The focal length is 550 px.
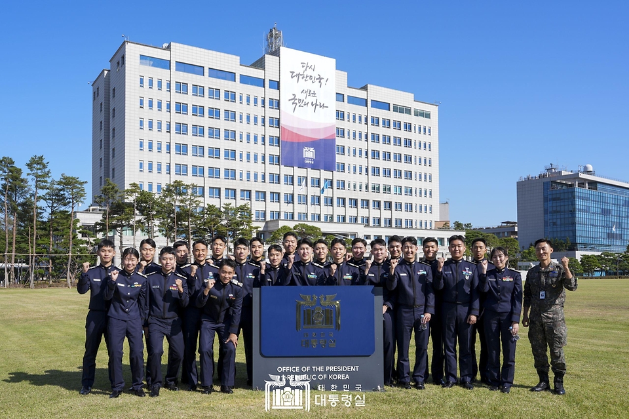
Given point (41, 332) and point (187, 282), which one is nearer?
point (187, 282)

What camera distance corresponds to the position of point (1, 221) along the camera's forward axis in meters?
55.9

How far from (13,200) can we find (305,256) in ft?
174

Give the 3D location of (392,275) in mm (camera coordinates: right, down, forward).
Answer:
(1138, 961, 8008)

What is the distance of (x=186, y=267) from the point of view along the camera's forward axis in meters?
8.45

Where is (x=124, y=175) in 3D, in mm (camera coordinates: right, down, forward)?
(-22966, -4125, 66125)

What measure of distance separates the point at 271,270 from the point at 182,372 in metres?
2.05

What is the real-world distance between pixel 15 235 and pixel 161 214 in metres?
13.5

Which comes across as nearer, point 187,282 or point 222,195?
point 187,282

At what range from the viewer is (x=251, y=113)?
74750 millimetres

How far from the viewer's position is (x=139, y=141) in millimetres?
67312

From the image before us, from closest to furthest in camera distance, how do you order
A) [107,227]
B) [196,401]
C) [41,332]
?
[196,401]
[41,332]
[107,227]

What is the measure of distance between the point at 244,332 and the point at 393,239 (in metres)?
2.77

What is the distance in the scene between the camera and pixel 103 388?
316 inches

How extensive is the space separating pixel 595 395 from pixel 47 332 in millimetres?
13901

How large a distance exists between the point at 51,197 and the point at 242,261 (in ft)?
169

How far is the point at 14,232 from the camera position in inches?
1938

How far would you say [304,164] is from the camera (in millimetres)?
73750

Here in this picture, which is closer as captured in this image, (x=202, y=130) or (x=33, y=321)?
(x=33, y=321)

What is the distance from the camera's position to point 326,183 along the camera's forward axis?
7525 cm

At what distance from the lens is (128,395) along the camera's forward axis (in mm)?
7547

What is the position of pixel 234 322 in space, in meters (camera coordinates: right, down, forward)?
(-1.15, 1.63, 7.91)

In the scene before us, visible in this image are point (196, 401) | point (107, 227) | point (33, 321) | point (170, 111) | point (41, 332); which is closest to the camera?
point (196, 401)
